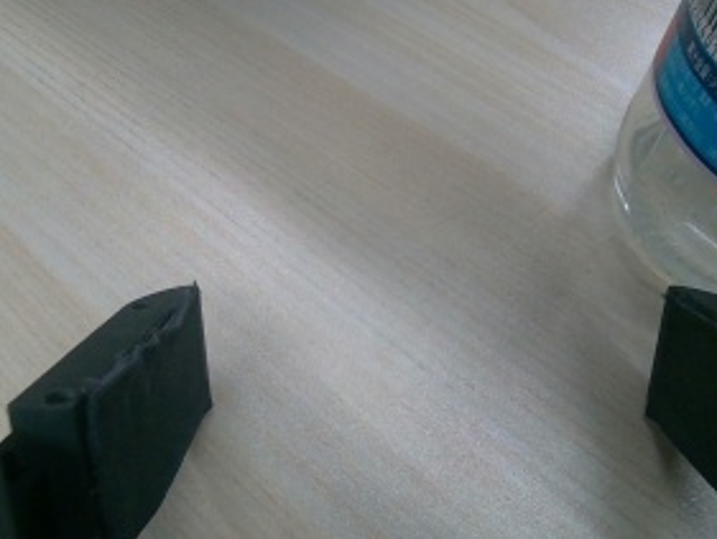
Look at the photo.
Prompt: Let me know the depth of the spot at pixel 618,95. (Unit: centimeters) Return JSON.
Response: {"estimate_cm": 14}

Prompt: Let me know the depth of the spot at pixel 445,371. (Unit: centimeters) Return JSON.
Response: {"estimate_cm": 11}

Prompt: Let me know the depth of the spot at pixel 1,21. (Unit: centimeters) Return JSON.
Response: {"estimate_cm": 16}

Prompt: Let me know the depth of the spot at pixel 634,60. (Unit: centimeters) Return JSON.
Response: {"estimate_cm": 15}

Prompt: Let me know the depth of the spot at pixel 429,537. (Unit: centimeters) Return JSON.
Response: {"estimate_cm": 9}

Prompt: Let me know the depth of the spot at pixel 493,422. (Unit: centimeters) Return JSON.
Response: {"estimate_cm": 10}

